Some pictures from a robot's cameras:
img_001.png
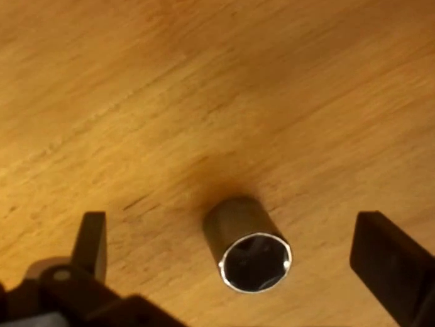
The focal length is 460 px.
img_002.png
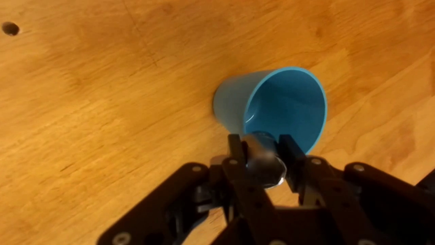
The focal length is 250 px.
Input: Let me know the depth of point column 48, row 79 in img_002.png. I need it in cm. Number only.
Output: 18.7
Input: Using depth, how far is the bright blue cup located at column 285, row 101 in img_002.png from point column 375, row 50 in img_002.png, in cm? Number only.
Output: 17.2
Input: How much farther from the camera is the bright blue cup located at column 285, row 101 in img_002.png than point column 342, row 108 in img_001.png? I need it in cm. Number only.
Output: 5.2
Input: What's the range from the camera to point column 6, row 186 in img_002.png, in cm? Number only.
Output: 19.2
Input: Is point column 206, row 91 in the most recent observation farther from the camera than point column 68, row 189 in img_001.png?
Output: Yes
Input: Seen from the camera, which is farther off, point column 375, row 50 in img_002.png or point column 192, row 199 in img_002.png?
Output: point column 375, row 50 in img_002.png
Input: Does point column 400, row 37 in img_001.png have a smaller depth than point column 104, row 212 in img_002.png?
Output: Yes
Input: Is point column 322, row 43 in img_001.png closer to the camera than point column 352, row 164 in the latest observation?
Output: No
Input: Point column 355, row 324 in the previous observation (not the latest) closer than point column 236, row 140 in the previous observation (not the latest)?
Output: No
